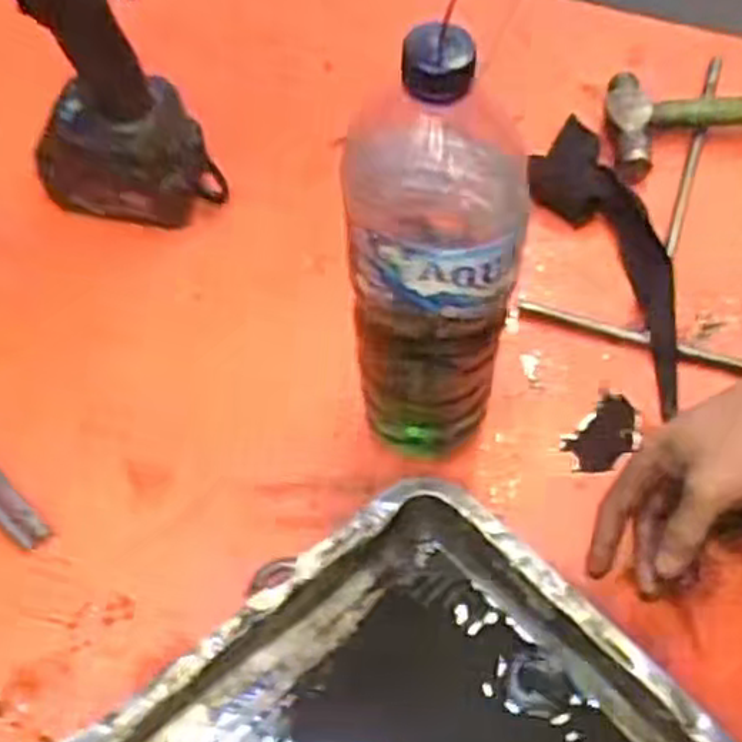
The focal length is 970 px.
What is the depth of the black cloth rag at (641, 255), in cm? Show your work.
Edge pixels: (529, 156), (678, 410)
True span ≈ 22.1 cm
Span in pixels = √((678 − 529)² + (410 − 156)²) = 294 px
Depth = focal length × true span ÷ span in pixels = 970 × 22.1 ÷ 294 = 72.9 cm
